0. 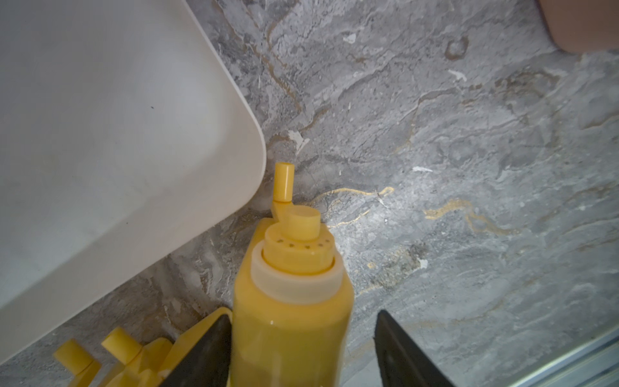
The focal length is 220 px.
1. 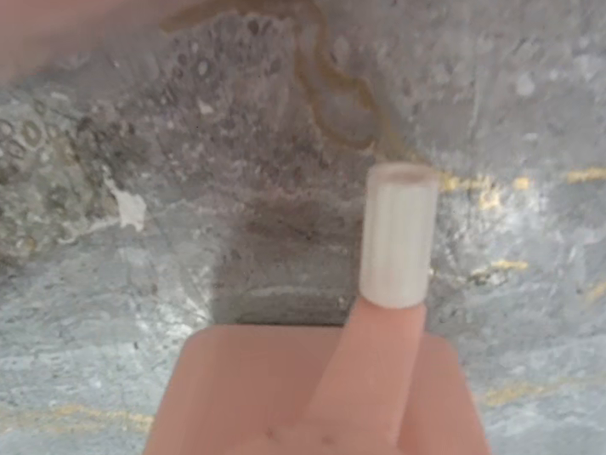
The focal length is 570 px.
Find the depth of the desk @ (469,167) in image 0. ~0.144 m
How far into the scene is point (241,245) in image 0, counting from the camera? ~0.147 m
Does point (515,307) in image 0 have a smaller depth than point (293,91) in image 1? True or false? false
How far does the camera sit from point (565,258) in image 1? ~0.114 m
